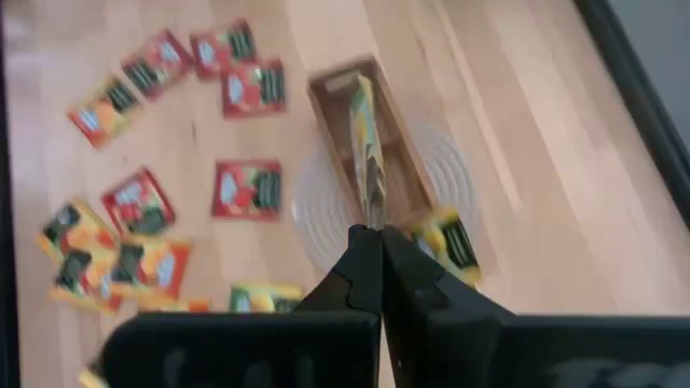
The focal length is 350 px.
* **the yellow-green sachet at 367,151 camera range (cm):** 11.7
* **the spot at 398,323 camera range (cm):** 7.6
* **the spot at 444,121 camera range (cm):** 39.5
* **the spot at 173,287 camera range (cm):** 37.4
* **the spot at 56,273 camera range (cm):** 38.6
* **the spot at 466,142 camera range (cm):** 38.8
